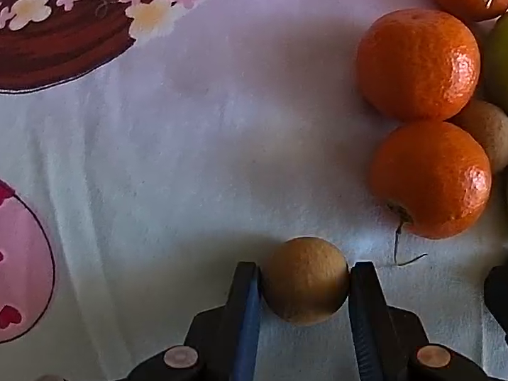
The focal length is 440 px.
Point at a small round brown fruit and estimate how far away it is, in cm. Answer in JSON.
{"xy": [304, 273], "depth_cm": 11.5}
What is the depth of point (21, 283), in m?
0.111
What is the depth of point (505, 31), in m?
0.141
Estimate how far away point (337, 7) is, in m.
0.154
